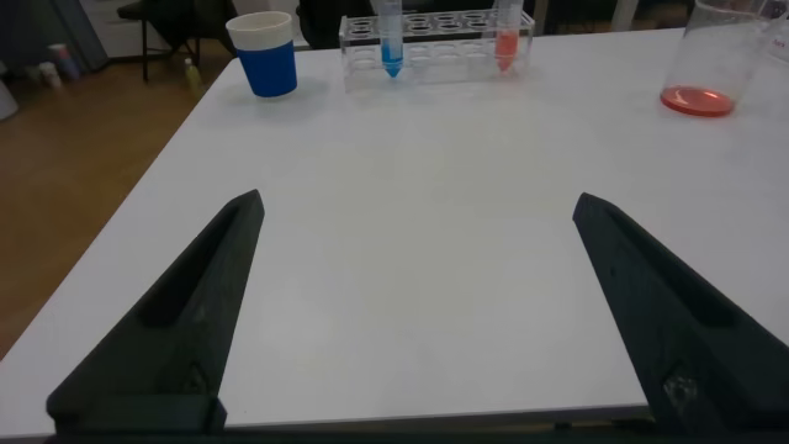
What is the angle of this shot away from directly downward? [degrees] 47
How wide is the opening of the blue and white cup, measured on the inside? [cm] 6.8
